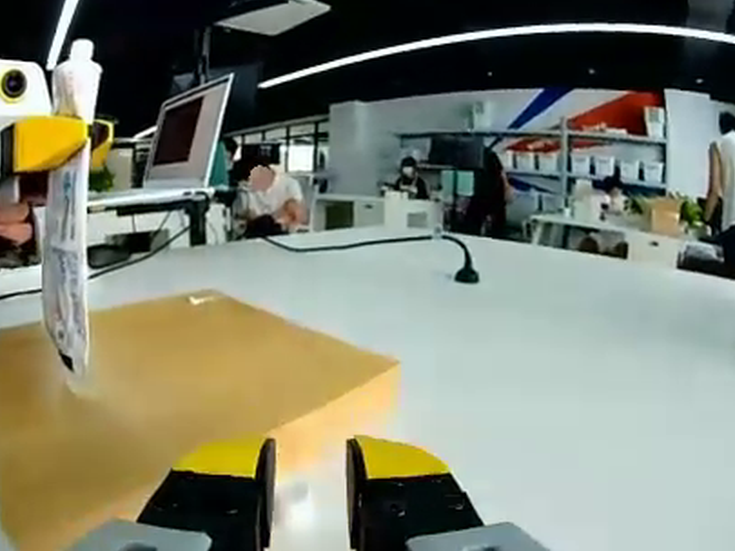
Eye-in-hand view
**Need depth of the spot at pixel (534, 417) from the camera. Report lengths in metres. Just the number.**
0.211

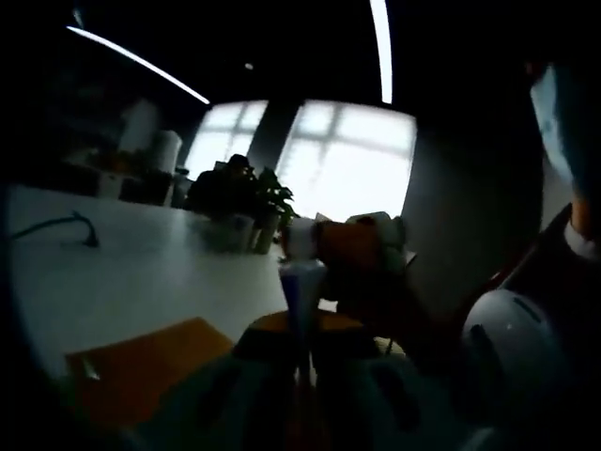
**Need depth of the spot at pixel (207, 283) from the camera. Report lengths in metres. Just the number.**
0.387

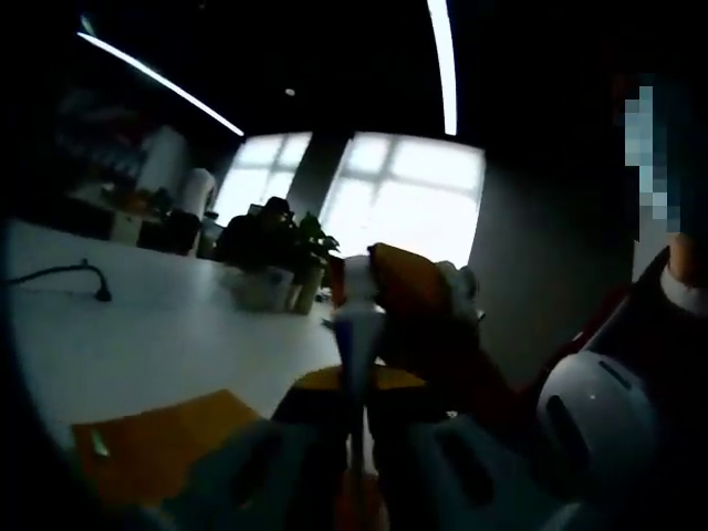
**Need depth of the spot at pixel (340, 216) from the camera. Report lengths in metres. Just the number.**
2.935

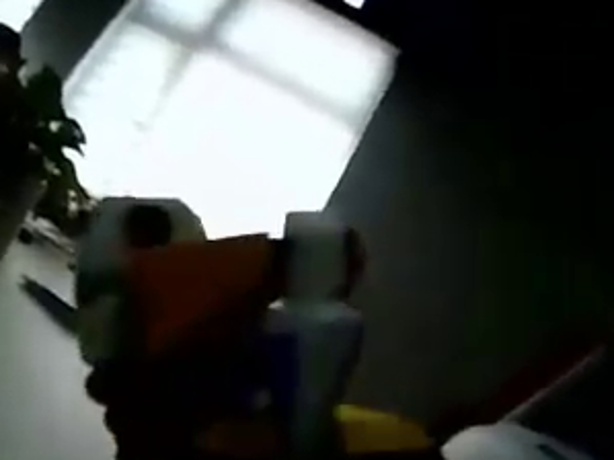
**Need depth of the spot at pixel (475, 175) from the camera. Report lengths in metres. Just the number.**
2.582

